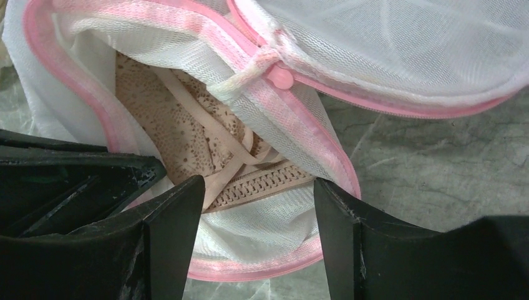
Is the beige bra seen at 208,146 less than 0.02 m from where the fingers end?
No.
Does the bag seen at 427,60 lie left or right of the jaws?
Right.
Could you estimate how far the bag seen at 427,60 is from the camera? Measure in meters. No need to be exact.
Around 0.13 m.
